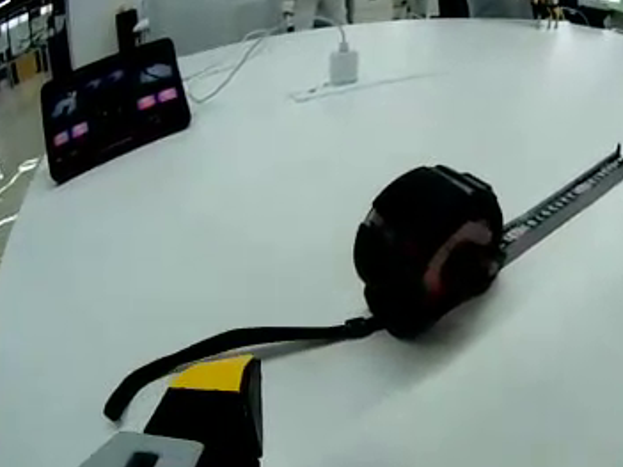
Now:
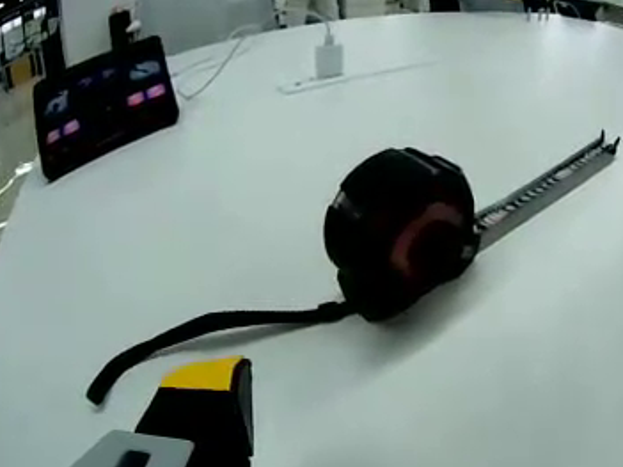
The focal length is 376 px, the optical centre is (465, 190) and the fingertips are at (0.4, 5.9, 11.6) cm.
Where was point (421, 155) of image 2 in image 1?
[452, 173]
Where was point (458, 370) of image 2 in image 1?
[483, 385]
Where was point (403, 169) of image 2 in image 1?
[438, 189]
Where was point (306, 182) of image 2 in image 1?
[324, 193]
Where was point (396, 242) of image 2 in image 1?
[430, 262]
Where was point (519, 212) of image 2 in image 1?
[540, 227]
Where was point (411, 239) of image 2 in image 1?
[444, 258]
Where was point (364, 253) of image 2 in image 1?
[397, 271]
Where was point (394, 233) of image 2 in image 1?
[429, 253]
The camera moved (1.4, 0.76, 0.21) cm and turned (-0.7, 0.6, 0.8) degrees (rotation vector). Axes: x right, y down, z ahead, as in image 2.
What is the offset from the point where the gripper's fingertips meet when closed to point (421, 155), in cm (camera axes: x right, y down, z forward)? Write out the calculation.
Same point in image 1: (452, 173)
Lens distortion: small
Corrected for the turn = (452, 173) rotated by (0.7, -0.6, -0.8) degrees = (448, 169)
Disparity in x = 448 - 421 = 27 px
Pixels from centre = 448 - 465 = -17 px
Depth = (focal length * move right - pixels from centre * move ahead) / disparity = (376 * 1.4 - (-17) * 0.21) / 27 = (526.4 - (-3.57)) / 27 = 529.97 / 27 = 19.6 cm
Right of the camera = (x - centre x) * depth / focal length = (421 - 465) * 19.6 / 376 = -2.3 cm
Down from the camera = (y - centre y) * depth / focal length = (155 - 190) * 19.6 / 376 = -1.8 cm
Offset = (right, down, depth) - fingertips = (-2.3, -1.8, 19.6) - (0.4, 5.9, 11.6) = (-2.7, -7.7, 8.0) cm
If I closed now, would that point be between the fingertips? no
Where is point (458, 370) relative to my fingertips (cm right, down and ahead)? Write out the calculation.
Same point in image 1: (483, 385)
Lens distortion: too large to triangulate
Estimated depth ~ 18.5 cm
Right of the camera ~ -0.3 cm
Down from the camera ~ 9.6 cm
Offset = (right, down, depth) - fingertips = (-0.3, 9.6, 18.5) - (0.4, 5.9, 11.6) = (-0.7, 3.7, 6.9) cm
If I closed now, would that point be between the fingertips? no
